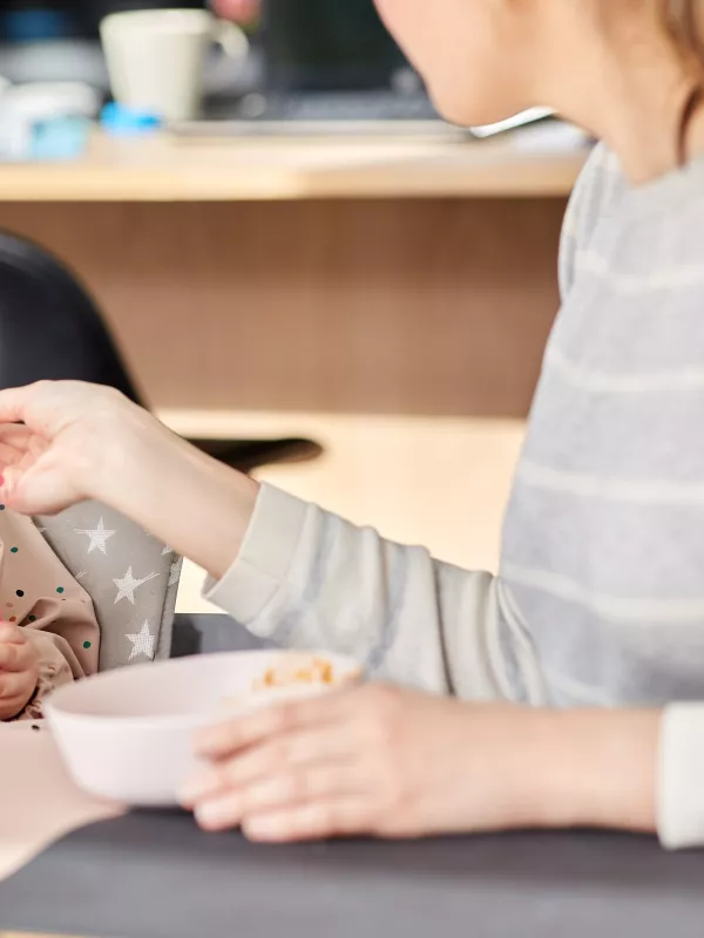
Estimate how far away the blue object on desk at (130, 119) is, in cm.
283.2
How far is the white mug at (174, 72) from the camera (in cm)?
280.1
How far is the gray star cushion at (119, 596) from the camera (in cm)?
185.2
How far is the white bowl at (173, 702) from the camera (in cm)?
147.6
